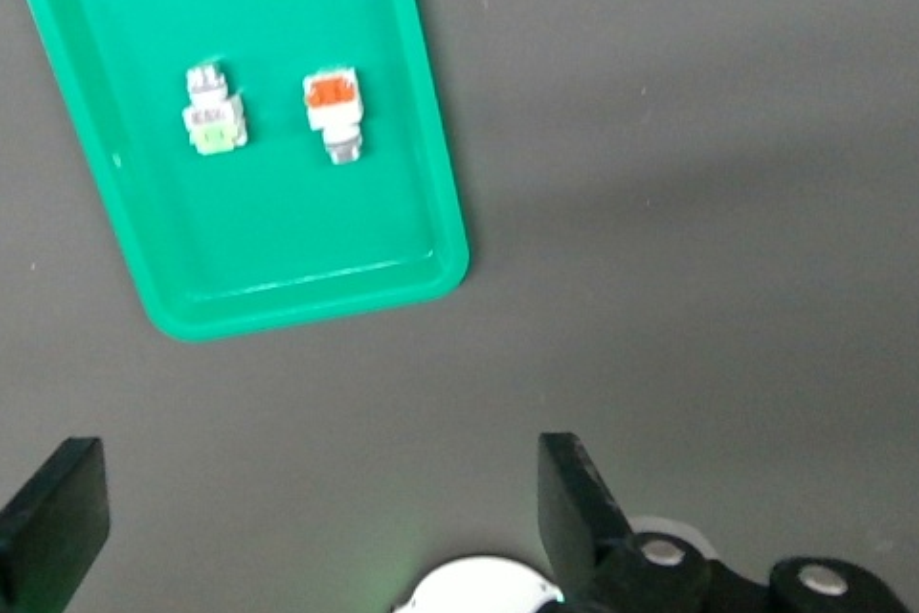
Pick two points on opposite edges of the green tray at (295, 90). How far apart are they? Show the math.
Physical span: about 26.1 cm
Endpoints: (82, 144), (426, 58)
Span in the image = sqrt((426 - 82)^2 + (144 - 58)^2) = 355 px
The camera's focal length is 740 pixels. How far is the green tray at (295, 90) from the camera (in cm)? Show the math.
Depth = focal length * physical span / span in the image = 740 * 26.1 / 355 = 54.4 cm
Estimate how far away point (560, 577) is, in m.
0.134
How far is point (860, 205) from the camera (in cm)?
55.7
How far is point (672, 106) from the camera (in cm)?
54.0
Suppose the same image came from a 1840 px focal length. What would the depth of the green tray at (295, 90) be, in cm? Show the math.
Depth = focal length * physical span / span in the image = 1840 * 26.1 / 355 = 135.3 cm
